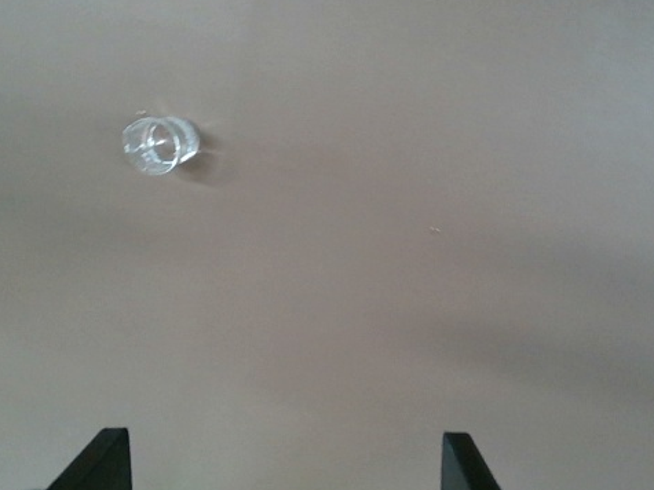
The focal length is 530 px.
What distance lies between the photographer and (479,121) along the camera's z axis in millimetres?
482

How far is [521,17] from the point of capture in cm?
45.4

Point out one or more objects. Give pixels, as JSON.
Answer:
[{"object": "little clear glass", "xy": [159, 145]}]

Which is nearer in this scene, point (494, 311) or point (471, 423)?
point (494, 311)

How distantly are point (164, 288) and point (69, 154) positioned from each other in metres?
0.163

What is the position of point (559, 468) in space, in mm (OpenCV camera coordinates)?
(255, 245, 578)

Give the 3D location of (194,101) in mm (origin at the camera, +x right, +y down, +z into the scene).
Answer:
(-124, -135, 500)

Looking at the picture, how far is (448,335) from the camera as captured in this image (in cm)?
54.5

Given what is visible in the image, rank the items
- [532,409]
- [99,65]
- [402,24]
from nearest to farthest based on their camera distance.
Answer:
1. [402,24]
2. [99,65]
3. [532,409]

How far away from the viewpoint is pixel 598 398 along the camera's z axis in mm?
550

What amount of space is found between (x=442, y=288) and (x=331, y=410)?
18.5 centimetres

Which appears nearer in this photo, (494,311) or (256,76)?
(256,76)

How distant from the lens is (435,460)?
58.9 centimetres

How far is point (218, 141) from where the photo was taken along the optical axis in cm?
50.8

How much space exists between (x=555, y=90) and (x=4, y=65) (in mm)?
513

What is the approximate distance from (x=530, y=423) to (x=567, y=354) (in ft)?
0.288

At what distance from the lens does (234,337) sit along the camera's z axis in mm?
568

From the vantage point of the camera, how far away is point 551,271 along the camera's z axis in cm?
51.6
